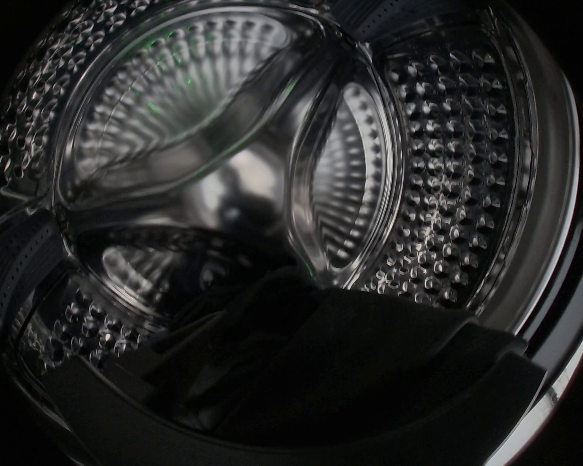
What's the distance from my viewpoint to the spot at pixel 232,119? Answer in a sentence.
The camera is separated from the spot at pixel 232,119 by 10.6 centimeters.
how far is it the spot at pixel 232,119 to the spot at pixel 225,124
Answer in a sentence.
Measured in 3D, the distance from the spot at pixel 232,119 to the spot at pixel 225,124 is 0.7 centimeters.
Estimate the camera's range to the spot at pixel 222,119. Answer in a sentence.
Along the camera's viewing axis, the spot at pixel 222,119 is 10.3 centimeters out.
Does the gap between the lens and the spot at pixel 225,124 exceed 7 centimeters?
Yep
